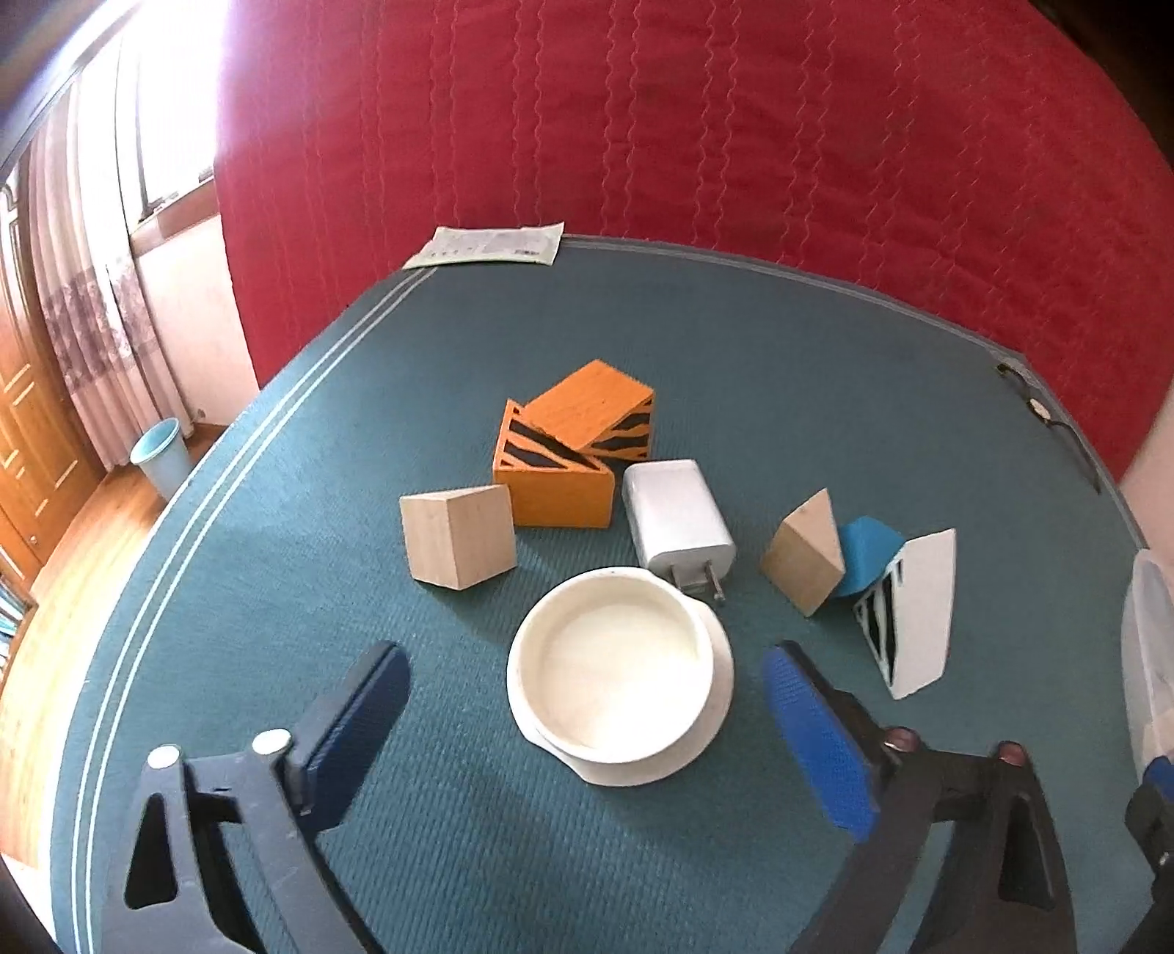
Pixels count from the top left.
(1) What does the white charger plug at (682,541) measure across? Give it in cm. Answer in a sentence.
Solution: The breadth of the white charger plug at (682,541) is about 3.2 centimeters.
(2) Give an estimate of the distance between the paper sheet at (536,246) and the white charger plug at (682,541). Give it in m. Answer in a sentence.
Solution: The vector from the paper sheet at (536,246) to the white charger plug at (682,541) has a length of 0.366 meters.
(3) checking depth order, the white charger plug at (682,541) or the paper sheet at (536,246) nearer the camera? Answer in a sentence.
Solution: In the depth comparison of the white charger plug at (682,541) and the paper sheet at (536,246), the closer one is the white charger plug.
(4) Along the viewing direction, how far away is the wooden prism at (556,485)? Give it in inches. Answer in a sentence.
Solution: The wooden prism at (556,485) appears at a camera distance of 6.1 inches.
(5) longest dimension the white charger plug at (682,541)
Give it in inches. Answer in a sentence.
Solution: End to end, the white charger plug at (682,541) spans about 1.9 inches.
